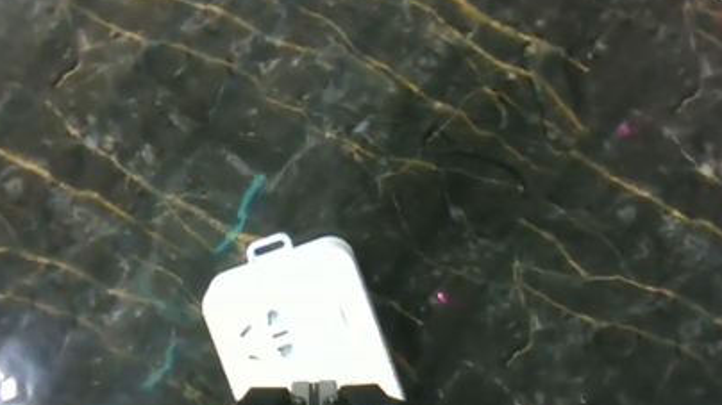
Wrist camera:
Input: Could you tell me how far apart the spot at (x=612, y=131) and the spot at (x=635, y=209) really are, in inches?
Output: 1.5 in
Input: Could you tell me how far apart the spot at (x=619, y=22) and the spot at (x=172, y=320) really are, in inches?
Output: 10.0 in
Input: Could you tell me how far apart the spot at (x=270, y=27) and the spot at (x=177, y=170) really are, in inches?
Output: 3.2 in
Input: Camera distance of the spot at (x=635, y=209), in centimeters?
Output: 38.8 cm
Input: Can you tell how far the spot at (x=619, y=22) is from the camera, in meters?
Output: 0.377 m
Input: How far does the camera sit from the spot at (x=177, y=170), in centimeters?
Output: 37.9 cm
